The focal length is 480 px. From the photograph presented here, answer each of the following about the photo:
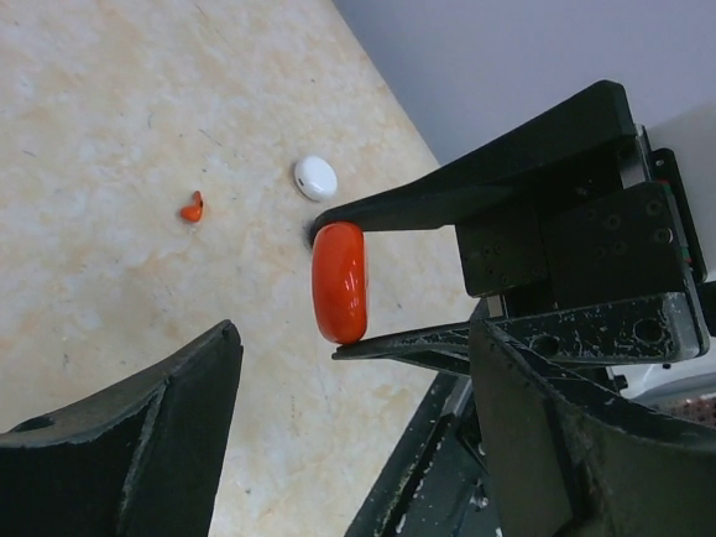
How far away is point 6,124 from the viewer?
31.6cm

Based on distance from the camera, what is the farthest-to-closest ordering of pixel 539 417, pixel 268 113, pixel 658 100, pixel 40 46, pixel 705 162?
pixel 658 100, pixel 268 113, pixel 40 46, pixel 705 162, pixel 539 417

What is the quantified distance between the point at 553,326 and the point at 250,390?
259mm

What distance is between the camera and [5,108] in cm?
32.0

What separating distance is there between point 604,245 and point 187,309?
11.17 inches

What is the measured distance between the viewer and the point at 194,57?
464 mm

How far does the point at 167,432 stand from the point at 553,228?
6.44 inches

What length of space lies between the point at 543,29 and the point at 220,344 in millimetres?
701

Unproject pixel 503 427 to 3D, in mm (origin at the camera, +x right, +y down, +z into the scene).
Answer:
(34, 37, 113)

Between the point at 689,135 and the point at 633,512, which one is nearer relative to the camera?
the point at 633,512

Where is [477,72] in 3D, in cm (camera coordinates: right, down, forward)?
(17.9, -29.3, 72.3)

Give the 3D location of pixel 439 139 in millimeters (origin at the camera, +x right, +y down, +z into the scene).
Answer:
(134, -212, 795)

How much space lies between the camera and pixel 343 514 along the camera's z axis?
0.383m

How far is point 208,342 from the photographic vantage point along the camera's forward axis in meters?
0.122

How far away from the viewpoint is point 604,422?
0.076m

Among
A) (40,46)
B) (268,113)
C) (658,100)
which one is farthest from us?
(658,100)

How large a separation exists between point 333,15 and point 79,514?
744 mm

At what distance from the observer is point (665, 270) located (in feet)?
0.529

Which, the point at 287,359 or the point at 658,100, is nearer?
the point at 287,359

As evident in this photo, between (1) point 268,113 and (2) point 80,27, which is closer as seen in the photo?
(2) point 80,27

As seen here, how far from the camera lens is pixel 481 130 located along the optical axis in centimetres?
75.7

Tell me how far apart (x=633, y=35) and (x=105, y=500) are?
29.56 inches

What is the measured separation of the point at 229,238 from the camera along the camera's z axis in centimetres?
41.0
